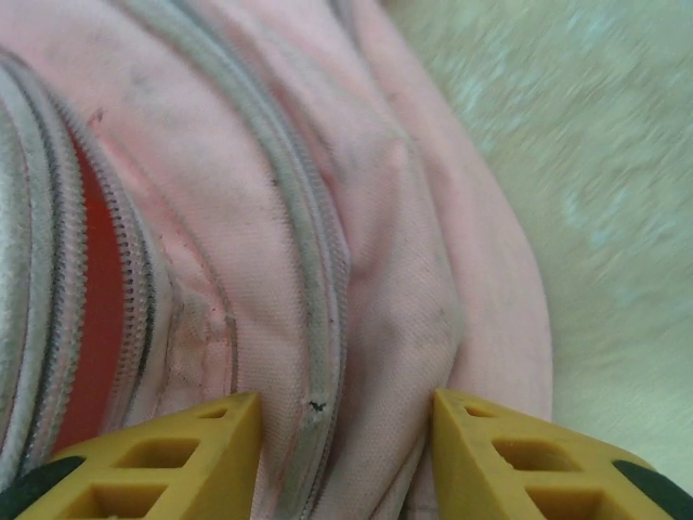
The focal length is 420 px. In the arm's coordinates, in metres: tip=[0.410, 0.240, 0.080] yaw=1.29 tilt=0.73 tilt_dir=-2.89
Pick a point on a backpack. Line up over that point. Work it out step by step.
Backpack: pixel (251, 205)
Spot straight below the gripper: (353, 419)
Offset right in the picture ~ -0.018 m
Offset up in the picture ~ 0.047 m
Picture right, in the arm's axes = (cos(yaw), sin(yaw)) = (cos(1.29), sin(1.29)) = (0.277, 0.961)
Picture up, in the arm's axes = (-sin(yaw), cos(yaw)) = (-0.961, 0.277)
Move = offset right * picture right + offset up * picture up = -0.018 * (0.277, 0.961) + 0.047 * (-0.961, 0.277) = (-0.050, -0.004) m
Goal = tip + move = (0.410, 0.240) + (-0.050, -0.004) = (0.360, 0.236) m
Length of the move = sqrt((-0.050)**2 + (-0.004)**2) = 0.050 m
Lined up to begin with (within 0.02 m)? 0.050 >= 0.02, so no
